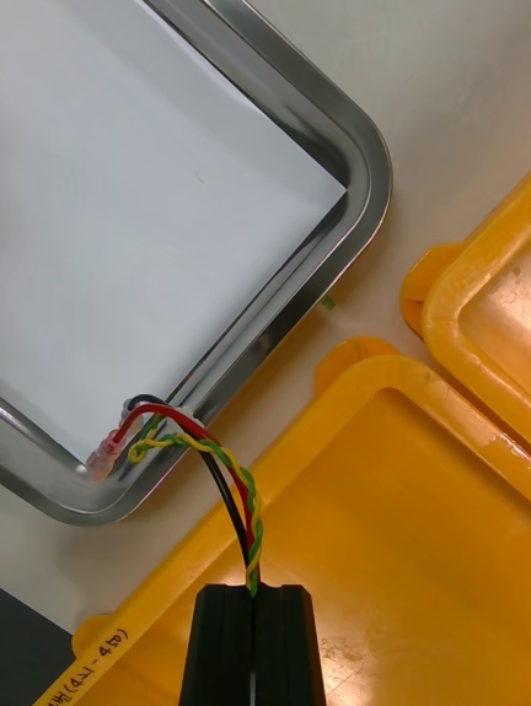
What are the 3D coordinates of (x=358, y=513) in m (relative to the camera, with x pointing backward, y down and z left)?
(-0.291, 0.097, -0.056)

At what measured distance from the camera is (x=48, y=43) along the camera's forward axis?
228mm

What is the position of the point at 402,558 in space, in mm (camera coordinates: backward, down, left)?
(-299, 128, -85)

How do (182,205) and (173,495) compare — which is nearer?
(182,205)

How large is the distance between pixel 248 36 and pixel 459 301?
138 millimetres

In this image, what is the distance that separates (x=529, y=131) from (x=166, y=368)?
219 mm

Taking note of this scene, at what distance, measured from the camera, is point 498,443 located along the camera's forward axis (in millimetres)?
209

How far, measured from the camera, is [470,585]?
30.3cm

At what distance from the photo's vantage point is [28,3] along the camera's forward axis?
22.4cm

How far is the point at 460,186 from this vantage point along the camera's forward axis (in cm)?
24.6

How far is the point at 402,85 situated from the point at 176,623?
0.344 meters

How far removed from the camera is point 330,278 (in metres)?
0.228

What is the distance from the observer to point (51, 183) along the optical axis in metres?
0.244

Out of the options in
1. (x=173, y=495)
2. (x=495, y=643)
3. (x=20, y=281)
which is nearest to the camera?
(x=20, y=281)

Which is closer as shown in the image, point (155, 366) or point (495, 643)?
point (155, 366)

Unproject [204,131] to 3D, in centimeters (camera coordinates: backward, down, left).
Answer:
(-23.7, -10.8, 3.0)

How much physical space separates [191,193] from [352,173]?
0.080m

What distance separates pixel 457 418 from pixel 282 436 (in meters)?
0.075

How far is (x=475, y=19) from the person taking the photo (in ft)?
0.744

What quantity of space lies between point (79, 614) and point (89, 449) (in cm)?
12.8

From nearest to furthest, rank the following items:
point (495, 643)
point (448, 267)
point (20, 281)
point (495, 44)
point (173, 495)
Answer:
point (448, 267) → point (495, 44) → point (20, 281) → point (173, 495) → point (495, 643)

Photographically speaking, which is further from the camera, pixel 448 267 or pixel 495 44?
pixel 495 44

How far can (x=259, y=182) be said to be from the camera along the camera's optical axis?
0.794 feet
